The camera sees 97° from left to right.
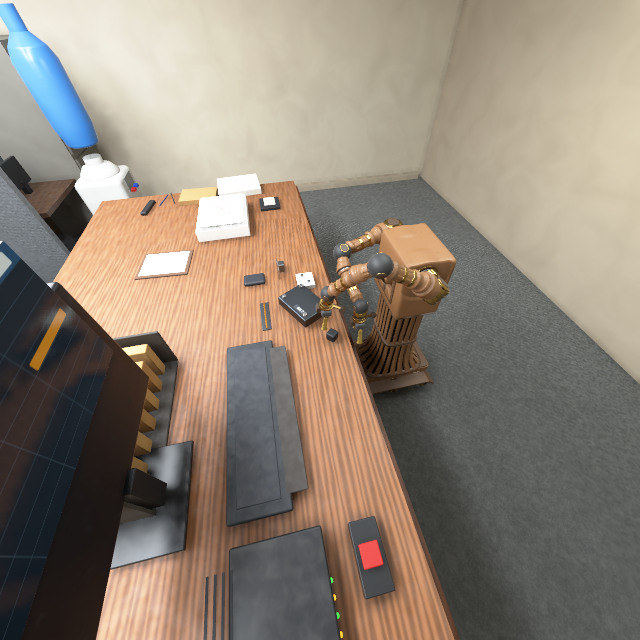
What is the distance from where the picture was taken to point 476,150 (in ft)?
10.541

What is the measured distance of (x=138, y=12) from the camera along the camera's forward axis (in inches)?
103.70

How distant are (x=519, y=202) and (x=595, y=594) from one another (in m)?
2.932

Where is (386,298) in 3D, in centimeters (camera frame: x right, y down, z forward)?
(35.4, -11.5, 150.5)

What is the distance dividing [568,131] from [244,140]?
3306 millimetres

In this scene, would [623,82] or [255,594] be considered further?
[623,82]

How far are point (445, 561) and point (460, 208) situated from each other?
3651mm

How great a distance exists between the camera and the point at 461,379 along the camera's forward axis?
6.934 feet

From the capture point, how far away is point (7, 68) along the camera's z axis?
2328 millimetres

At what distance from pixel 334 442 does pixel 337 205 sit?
3437 millimetres

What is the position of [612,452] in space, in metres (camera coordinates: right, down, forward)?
(1.831, 0.829, 1.767)

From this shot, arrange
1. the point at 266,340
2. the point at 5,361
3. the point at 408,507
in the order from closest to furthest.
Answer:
the point at 5,361 → the point at 408,507 → the point at 266,340

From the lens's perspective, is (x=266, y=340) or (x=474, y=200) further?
(x=474, y=200)

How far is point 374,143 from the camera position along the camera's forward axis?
391.7 centimetres

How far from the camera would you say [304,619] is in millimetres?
734

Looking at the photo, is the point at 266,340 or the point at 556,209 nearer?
the point at 266,340

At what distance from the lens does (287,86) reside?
10.700 feet

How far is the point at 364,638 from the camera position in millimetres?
768

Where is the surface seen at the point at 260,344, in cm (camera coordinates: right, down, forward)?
(-28.9, 11.9, 137.2)

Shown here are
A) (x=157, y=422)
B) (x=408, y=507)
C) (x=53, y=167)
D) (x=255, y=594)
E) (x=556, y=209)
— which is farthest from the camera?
(x=53, y=167)

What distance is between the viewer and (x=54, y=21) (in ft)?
8.436

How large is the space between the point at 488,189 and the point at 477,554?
10.894 ft

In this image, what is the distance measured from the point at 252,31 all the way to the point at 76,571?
4.159 meters
